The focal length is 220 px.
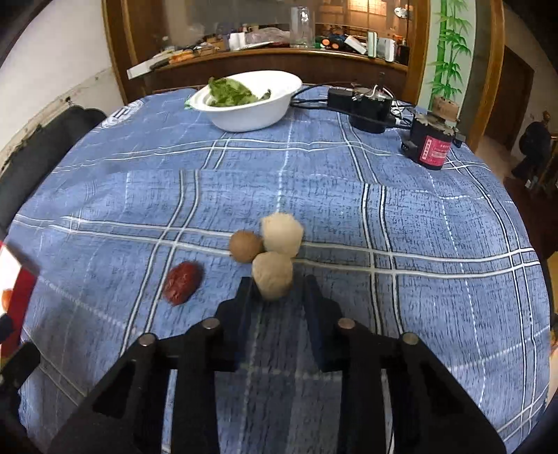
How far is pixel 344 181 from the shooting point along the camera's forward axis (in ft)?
0.534

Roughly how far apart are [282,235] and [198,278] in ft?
0.196

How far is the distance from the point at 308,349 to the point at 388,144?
0.825 ft

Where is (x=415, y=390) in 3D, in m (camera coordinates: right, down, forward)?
(0.042, 0.048, 0.040)

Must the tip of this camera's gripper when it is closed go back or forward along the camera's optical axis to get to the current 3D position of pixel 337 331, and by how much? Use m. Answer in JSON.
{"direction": "back", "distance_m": 0.056}

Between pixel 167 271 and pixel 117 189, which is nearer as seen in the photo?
pixel 167 271

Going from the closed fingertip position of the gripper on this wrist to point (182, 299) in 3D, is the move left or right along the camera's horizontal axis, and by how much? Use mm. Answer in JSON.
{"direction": "left", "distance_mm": 58}

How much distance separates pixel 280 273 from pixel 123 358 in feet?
0.297

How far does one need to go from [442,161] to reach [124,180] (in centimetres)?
35.9

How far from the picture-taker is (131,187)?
7.04 inches

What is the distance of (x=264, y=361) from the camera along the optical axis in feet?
0.326

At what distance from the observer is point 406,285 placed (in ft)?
0.394

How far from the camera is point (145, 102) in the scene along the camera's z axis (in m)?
0.421

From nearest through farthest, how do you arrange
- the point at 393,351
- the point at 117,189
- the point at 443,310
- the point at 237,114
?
the point at 393,351 < the point at 443,310 < the point at 117,189 < the point at 237,114

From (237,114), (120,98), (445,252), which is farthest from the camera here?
(120,98)

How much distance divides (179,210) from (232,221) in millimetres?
51

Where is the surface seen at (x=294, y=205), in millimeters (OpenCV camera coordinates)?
(14, -20, 169)

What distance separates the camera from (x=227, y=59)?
1.669 ft

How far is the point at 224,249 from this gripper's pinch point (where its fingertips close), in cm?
4.7

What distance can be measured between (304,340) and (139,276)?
122 millimetres

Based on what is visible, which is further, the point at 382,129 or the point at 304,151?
the point at 382,129

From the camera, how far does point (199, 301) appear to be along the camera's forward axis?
0.122m

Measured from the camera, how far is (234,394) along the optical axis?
8.7cm

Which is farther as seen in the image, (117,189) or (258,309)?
(117,189)

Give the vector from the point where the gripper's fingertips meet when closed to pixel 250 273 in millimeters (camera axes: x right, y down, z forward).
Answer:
(-18, -9, 4)

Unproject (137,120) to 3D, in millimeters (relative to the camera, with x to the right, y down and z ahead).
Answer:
(-302, -239, 351)

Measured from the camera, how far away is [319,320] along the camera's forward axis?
8.1cm
